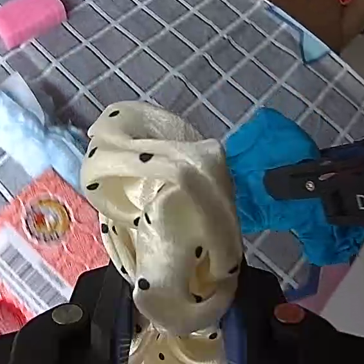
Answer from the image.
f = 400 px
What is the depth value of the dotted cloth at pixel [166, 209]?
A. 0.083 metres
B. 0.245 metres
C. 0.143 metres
A.
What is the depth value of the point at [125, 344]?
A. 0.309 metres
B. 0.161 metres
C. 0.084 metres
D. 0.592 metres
C.
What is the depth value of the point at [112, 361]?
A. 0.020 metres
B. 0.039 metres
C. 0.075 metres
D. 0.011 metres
C.
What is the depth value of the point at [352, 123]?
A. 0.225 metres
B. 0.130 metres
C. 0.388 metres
C.
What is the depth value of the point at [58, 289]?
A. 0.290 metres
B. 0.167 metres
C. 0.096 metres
B.
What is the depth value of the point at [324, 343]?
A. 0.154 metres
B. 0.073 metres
B.
